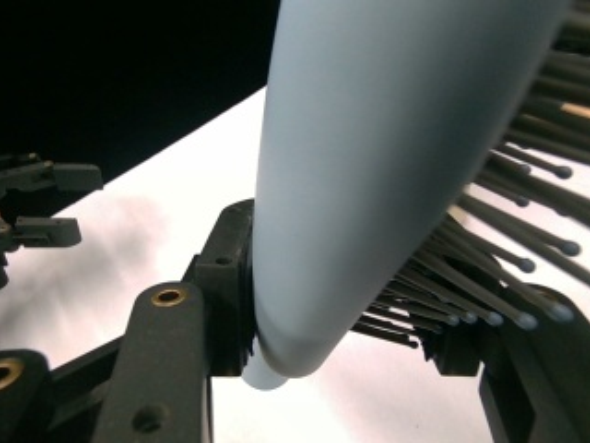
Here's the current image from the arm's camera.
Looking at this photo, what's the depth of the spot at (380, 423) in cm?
23.7 centimetres
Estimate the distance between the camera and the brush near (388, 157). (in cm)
4.5 centimetres
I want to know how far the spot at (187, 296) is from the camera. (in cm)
7.3 centimetres
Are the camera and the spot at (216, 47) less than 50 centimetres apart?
no
